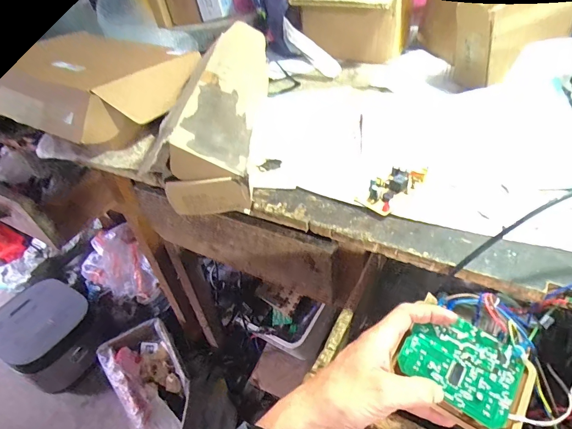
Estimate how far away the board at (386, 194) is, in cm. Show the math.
Endpoints: (376, 213), (425, 167)
True size ≈ 8.5 cm
Size in pixels = √((425 − 376)² + (213 − 167)²) = 67 px
Focal length ≈ 350 px
Distance = focal length × true size / size in pixels = 350 × 8.5 / 67 = 44.4 cm
